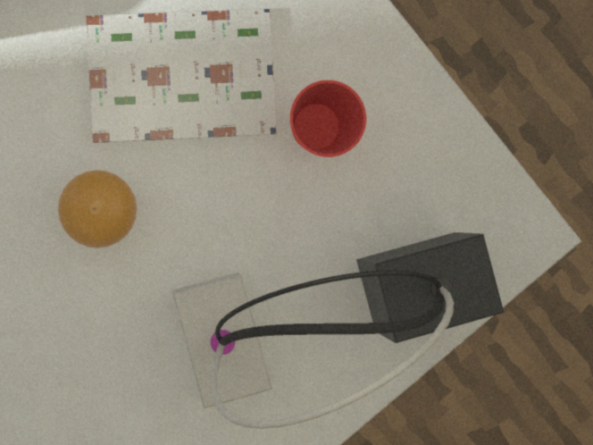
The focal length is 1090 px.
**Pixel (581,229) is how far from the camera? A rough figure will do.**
2038 millimeters

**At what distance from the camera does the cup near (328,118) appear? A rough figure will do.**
1162 millimeters

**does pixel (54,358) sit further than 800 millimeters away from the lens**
Yep

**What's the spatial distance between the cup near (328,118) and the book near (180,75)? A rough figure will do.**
162 millimeters

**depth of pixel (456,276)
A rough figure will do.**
1064 millimeters

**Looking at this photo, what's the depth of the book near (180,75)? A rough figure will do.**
1138 millimeters

